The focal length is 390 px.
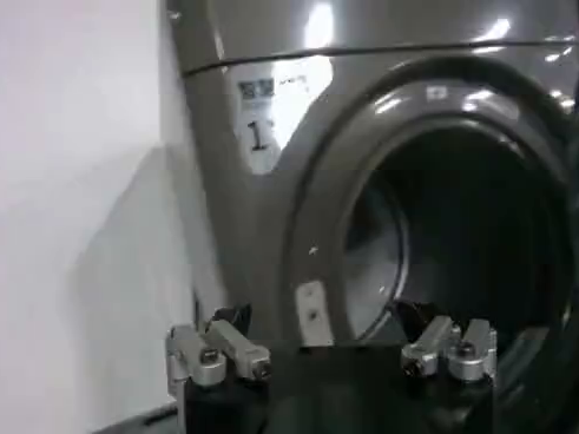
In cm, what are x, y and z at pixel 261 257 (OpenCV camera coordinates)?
(-3.0, 4.4, 42.5)

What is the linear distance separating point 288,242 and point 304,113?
0.483 feet

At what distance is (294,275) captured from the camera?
0.432m

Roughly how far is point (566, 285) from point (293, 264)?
1.444ft

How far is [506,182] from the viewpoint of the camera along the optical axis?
567mm

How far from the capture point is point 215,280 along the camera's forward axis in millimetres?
457

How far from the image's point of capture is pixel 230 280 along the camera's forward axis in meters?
0.432

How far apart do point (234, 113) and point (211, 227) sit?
4.95 inches

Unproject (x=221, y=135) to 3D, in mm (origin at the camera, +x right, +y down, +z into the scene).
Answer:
(-73, -88, 425)

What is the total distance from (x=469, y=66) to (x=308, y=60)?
0.233 meters

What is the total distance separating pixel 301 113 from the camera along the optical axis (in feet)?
1.455

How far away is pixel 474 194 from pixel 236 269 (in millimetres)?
390

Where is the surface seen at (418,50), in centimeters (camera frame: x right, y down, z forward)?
(16.8, -21.8, 50.1)

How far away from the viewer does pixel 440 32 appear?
515 millimetres

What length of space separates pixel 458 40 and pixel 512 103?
11.5cm

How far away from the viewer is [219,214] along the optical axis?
432 mm

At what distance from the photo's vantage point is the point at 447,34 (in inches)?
20.38

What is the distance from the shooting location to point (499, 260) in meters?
0.605
